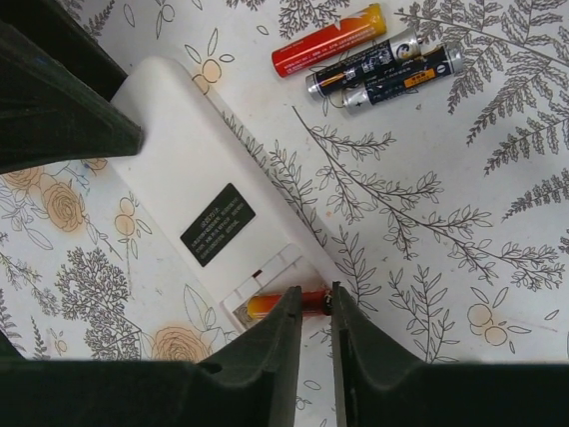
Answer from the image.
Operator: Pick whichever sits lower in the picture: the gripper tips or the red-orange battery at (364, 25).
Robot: The gripper tips
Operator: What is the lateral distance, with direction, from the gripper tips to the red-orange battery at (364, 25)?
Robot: Right 0.7in
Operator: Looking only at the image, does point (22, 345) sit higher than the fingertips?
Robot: No
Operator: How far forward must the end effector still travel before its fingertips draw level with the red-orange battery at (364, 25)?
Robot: 2.5in
